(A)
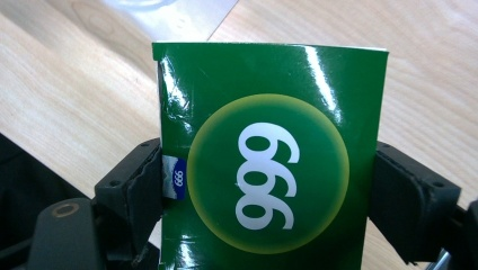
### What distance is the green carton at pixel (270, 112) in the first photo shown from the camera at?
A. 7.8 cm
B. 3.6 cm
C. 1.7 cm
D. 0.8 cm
A. 7.8 cm

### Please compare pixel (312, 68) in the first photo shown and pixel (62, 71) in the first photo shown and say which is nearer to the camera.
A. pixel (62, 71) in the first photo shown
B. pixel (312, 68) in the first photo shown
B. pixel (312, 68) in the first photo shown

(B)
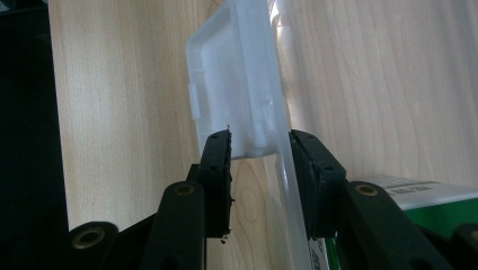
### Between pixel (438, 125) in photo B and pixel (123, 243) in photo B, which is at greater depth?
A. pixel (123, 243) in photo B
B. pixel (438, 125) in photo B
B. pixel (438, 125) in photo B

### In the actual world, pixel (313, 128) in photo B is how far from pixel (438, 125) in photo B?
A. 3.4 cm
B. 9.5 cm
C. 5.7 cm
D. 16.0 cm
B. 9.5 cm

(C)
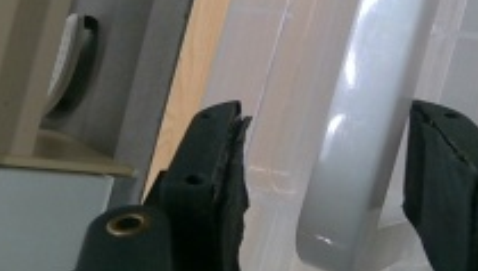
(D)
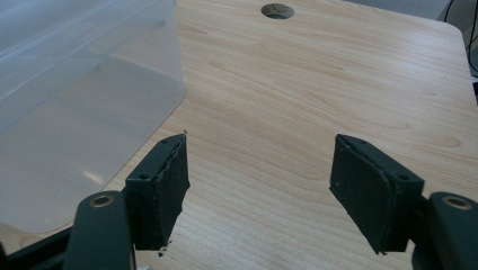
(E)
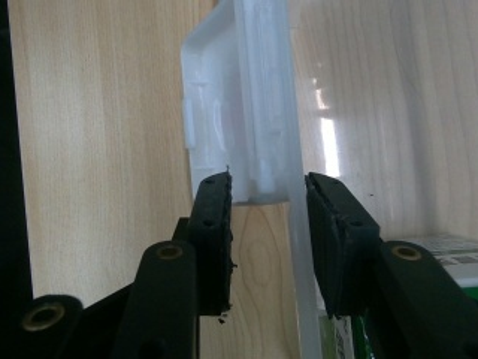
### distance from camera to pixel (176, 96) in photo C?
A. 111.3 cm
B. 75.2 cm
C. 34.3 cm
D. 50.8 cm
D. 50.8 cm

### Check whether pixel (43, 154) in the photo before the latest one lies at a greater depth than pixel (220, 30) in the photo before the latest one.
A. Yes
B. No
B. No

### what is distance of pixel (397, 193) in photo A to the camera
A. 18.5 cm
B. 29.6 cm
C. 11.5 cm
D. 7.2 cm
D. 7.2 cm

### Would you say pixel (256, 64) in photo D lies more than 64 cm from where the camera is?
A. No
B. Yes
A. No

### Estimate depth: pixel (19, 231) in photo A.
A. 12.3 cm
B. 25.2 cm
B. 25.2 cm

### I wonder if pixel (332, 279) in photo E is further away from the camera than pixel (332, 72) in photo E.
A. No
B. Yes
A. No

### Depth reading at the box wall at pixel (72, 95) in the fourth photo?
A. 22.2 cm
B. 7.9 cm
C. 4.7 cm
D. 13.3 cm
D. 13.3 cm

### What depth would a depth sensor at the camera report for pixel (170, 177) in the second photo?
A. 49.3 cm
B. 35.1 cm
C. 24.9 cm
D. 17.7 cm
D. 17.7 cm

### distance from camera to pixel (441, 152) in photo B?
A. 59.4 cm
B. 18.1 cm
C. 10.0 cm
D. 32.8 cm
B. 18.1 cm

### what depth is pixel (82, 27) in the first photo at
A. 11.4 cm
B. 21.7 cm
B. 21.7 cm

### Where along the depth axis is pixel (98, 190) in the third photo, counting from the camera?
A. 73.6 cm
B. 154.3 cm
B. 154.3 cm

